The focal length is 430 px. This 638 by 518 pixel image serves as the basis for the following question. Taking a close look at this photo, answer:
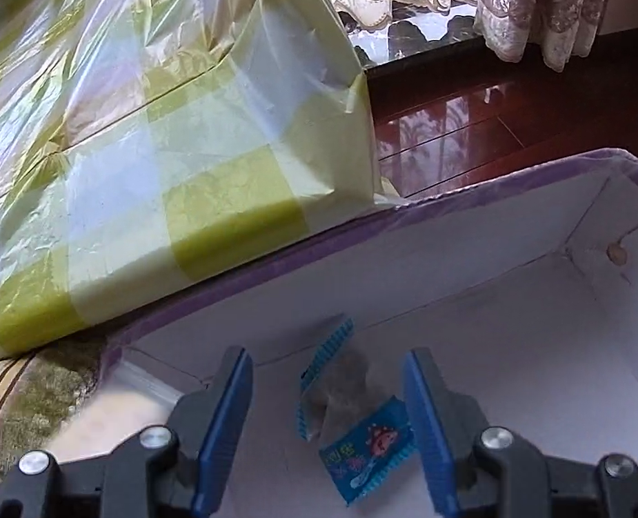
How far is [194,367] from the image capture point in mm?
238

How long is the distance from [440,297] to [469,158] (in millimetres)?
740

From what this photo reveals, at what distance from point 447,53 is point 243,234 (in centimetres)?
105.1

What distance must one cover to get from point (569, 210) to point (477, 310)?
0.296ft

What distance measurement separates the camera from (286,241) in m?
0.181

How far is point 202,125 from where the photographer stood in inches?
8.05

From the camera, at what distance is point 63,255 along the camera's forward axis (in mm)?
184

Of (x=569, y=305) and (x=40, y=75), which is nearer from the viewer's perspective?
(x=569, y=305)

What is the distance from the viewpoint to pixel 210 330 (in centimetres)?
21.6

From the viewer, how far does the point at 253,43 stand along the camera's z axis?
197 mm

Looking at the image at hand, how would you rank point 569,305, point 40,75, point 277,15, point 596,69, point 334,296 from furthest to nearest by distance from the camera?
1. point 596,69
2. point 40,75
3. point 569,305
4. point 334,296
5. point 277,15

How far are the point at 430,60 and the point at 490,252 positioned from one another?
36.94 inches

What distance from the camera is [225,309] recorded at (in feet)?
0.671

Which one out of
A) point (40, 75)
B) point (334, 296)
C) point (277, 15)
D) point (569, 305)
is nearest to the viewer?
point (277, 15)

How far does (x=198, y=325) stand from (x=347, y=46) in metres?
0.159

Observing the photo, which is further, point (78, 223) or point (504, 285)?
point (504, 285)

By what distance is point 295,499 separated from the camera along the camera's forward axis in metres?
0.230

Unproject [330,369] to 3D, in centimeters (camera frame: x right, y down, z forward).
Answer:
(0.7, 6.5, 24.5)

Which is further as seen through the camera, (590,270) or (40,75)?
(40,75)

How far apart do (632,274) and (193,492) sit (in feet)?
0.890

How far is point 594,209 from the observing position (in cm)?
22.7

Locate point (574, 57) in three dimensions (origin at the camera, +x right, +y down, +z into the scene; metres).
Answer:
(0.783, -0.618, 1.028)

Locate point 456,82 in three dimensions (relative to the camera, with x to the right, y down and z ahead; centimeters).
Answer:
(37.3, -47.9, 104.1)
